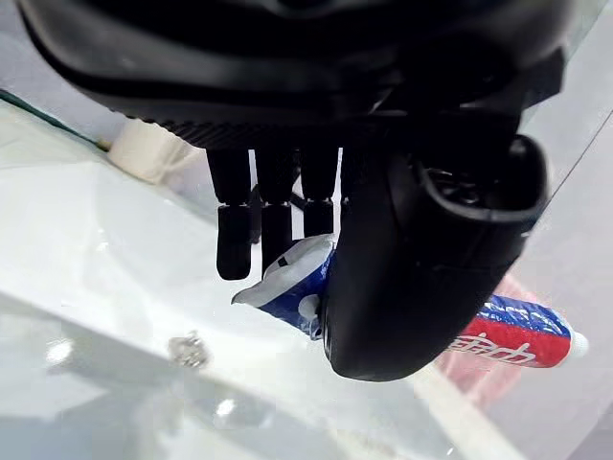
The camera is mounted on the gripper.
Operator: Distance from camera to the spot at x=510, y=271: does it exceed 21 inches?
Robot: Yes.
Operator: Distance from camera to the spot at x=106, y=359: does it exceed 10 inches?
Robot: No.
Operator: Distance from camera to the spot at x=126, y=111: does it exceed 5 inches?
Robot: No.
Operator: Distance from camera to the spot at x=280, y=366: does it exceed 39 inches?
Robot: No.
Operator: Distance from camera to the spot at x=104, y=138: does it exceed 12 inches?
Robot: Yes.
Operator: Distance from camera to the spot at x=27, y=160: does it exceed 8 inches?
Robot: Yes.
